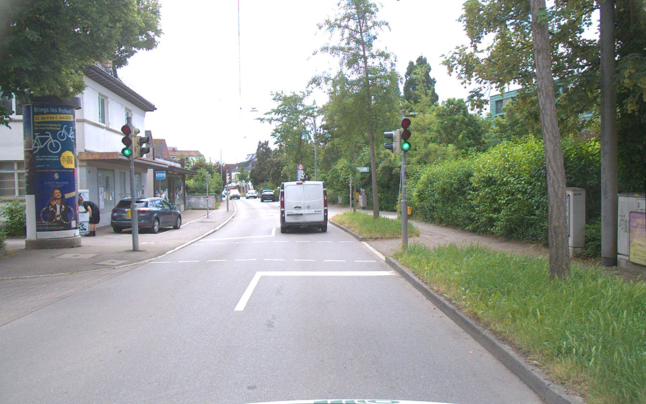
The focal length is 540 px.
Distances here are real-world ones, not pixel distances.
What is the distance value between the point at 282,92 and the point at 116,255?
44.1 metres

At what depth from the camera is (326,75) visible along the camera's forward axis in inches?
841

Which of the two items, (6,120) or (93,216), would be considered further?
(93,216)

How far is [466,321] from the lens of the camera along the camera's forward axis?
20.9ft

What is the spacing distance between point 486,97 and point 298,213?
36.2ft

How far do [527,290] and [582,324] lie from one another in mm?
1803

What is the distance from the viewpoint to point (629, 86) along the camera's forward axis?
9.59 metres

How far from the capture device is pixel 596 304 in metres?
5.12

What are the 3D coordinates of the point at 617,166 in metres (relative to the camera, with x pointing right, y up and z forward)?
(5.64, 0.61, 10.59)

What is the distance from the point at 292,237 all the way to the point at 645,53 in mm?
11688

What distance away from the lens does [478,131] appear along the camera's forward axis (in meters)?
45.9

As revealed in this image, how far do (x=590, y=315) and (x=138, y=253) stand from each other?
1205 centimetres

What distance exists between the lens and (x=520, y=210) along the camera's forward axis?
15067 mm

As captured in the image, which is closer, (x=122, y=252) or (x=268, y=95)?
(x=122, y=252)

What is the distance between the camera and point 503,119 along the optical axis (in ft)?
146

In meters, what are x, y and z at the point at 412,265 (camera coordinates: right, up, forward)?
(1.58, -1.20, 10.24)

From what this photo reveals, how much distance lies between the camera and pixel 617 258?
1057cm

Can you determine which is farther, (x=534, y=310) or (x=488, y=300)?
(x=488, y=300)

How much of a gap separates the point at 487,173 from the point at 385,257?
19.0 ft

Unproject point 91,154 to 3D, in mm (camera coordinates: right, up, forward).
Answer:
(-9725, 1721, 22285)

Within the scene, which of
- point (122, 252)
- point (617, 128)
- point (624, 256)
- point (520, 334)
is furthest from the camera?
point (122, 252)

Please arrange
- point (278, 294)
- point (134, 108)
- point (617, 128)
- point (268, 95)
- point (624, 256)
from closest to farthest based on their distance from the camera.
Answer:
point (278, 294) → point (624, 256) → point (617, 128) → point (134, 108) → point (268, 95)

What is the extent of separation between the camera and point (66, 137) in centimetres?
1538
